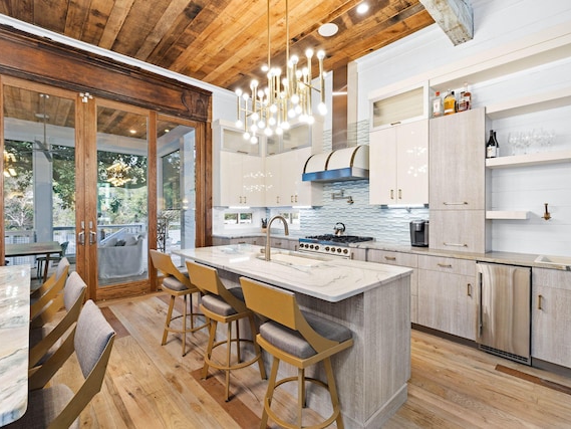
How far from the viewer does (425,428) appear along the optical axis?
5.69 ft

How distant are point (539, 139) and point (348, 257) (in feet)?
7.13

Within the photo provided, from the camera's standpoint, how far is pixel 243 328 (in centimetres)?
255

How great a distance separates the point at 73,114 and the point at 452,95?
4623mm

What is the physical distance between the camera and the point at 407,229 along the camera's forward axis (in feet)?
12.1

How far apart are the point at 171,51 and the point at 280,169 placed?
2.32 metres

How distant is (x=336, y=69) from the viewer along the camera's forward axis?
4403 mm

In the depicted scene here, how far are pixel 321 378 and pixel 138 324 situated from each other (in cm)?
233

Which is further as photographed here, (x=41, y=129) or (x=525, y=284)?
(x=41, y=129)

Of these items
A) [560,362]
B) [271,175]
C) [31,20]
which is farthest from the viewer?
[271,175]

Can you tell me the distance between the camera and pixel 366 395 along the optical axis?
5.42ft

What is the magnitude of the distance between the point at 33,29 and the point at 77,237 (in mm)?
2530

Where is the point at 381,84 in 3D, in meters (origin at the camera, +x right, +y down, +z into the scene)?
(1.32, -1.78, 3.99)

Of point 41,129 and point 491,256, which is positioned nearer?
point 491,256

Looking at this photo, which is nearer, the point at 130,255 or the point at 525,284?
the point at 525,284

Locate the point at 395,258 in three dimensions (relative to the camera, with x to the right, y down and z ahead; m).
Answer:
(1.21, 0.48, 3.18)

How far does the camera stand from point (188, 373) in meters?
2.30

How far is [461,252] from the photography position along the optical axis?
291 centimetres

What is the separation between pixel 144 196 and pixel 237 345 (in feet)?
9.66

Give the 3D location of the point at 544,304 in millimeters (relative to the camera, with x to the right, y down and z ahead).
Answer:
(2044, 714, 2308)

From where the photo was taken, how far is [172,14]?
311cm

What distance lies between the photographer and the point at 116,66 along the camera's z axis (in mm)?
3941

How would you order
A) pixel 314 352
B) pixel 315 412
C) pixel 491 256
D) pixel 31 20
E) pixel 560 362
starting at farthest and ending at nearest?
pixel 31 20 → pixel 491 256 → pixel 560 362 → pixel 315 412 → pixel 314 352
